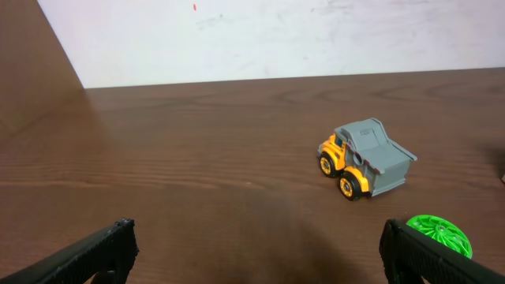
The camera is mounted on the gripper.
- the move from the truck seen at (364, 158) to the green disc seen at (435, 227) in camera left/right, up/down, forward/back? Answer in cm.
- Right 5.3 cm, down 6.1 cm, back 3.3 cm.
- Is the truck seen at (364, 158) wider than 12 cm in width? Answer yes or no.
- No.
